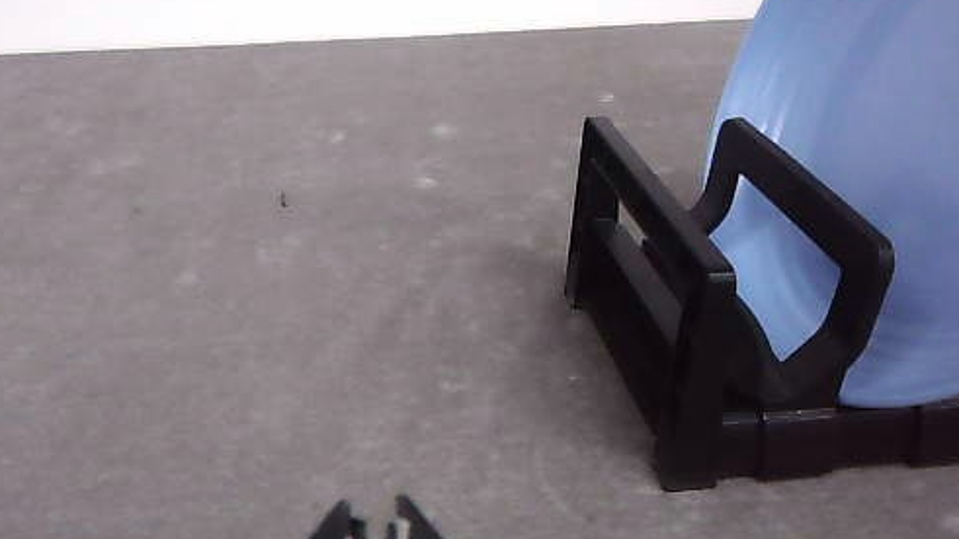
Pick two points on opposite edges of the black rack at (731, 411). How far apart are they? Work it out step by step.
Real size: about 12.8 cm
Edge pixels: (746, 122), (781, 477)
Size in the image = sqrt((781 - 746)^2 + (477 - 122)^2) = 357 px
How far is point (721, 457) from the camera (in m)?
0.281
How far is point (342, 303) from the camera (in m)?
0.380
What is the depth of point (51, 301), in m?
0.390
